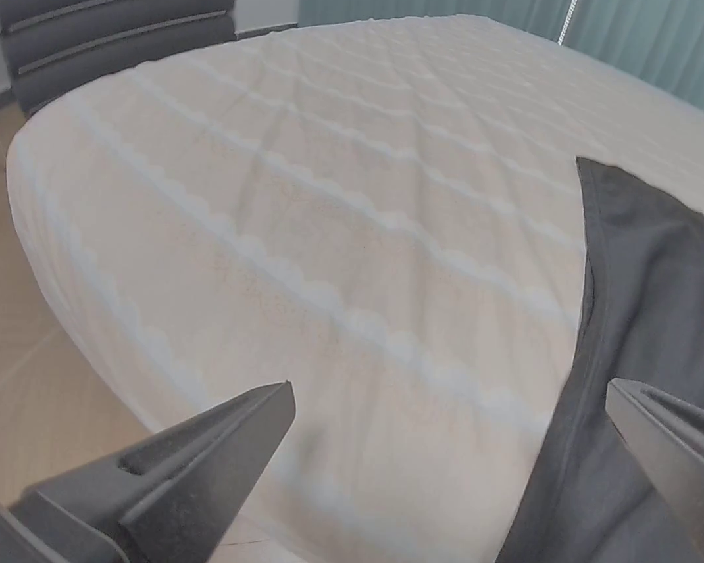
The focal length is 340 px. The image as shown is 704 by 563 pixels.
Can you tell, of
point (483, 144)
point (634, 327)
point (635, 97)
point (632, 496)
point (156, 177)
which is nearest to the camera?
point (632, 496)

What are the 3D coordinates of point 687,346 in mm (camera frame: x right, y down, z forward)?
(215, 55, 158)

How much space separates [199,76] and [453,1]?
1.626 m

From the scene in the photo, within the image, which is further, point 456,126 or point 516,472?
point 456,126

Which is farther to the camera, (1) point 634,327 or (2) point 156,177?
(2) point 156,177

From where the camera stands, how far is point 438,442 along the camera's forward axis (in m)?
0.146

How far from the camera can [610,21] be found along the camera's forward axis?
91.0cm

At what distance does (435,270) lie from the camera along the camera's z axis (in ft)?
0.679

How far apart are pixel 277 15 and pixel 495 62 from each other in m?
1.906

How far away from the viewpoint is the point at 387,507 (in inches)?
5.29

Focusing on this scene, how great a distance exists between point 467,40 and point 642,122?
1.492 ft

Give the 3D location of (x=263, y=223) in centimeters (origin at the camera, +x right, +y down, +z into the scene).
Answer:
(-5.8, -3.5, 22.2)

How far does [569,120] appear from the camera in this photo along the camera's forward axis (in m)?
0.392

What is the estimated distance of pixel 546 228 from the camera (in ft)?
0.784

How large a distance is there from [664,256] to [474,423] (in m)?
0.234

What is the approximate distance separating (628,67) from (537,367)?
1677 millimetres

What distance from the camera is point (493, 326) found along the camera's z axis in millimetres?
184

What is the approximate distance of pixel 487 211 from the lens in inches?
9.71

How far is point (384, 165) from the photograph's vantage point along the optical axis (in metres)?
0.272

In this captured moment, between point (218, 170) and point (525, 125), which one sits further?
point (525, 125)

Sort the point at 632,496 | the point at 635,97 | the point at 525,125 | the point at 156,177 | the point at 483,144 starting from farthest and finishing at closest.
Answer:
the point at 635,97 → the point at 525,125 → the point at 483,144 → the point at 156,177 → the point at 632,496

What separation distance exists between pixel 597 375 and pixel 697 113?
123.1cm

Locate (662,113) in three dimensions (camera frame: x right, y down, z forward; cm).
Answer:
(73.0, -39.1, 53.0)
